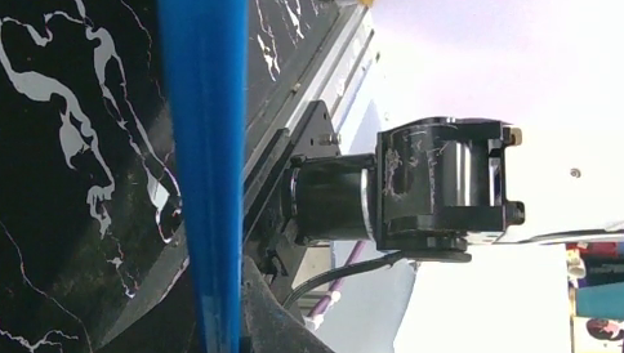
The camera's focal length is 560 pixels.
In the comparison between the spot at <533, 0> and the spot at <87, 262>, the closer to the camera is the spot at <87, 262>.
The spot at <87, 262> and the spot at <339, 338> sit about 325 mm from each other.
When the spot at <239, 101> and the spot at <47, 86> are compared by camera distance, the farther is the spot at <47, 86>.
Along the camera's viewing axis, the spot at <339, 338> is 511 mm out.
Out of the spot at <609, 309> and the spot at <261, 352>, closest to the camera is the spot at <261, 352>.
